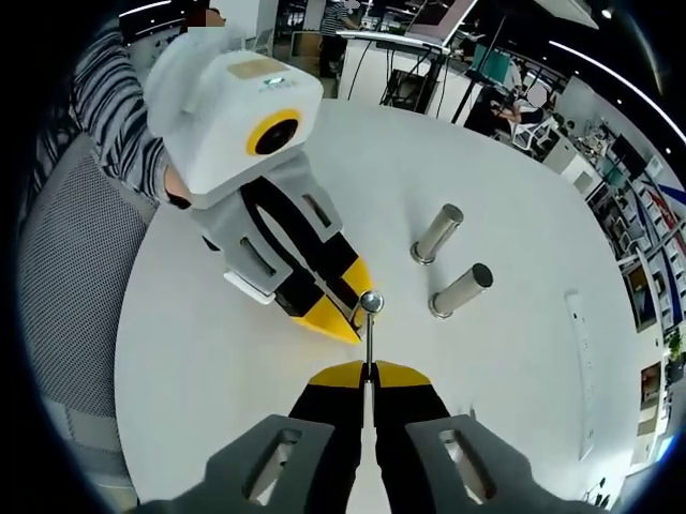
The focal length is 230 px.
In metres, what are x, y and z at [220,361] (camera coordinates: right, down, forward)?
(-0.104, 0.076, 0.139)

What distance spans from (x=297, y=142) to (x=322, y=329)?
0.354 feet

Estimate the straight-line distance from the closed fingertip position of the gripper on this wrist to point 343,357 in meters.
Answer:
0.039

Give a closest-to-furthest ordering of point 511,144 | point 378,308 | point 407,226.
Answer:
point 378,308 < point 407,226 < point 511,144

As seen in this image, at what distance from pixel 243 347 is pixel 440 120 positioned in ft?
1.848

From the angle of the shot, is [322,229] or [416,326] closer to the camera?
[322,229]

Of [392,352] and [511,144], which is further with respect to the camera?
[511,144]

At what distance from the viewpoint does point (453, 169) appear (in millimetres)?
319

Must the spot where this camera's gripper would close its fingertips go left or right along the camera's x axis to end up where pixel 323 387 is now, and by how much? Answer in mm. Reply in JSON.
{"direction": "left", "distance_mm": 17}

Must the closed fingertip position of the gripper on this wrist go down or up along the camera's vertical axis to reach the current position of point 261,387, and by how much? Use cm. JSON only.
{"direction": "down", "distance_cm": 2.9}

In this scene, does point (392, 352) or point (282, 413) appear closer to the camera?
point (282, 413)

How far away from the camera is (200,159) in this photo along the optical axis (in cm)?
6.6

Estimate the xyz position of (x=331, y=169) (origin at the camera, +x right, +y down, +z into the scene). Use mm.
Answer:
(-31, -113, 262)

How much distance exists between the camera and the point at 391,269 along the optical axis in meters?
0.206

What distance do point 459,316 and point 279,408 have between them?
172 millimetres

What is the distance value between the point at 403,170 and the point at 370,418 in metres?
0.287

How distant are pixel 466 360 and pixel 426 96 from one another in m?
0.780

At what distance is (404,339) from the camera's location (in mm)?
175

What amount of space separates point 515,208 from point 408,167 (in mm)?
200

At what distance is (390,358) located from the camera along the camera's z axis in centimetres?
16.5

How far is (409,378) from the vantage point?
86mm

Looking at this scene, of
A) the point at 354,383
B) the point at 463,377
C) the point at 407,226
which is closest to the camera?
the point at 354,383

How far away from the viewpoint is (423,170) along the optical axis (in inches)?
11.73

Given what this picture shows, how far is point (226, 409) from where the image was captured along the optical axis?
12.1 cm

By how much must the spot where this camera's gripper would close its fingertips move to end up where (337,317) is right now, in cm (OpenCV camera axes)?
(-1.6, -2.8, 0.9)

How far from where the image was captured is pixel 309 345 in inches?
6.30

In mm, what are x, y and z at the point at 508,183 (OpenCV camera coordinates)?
(294, -152, 351)
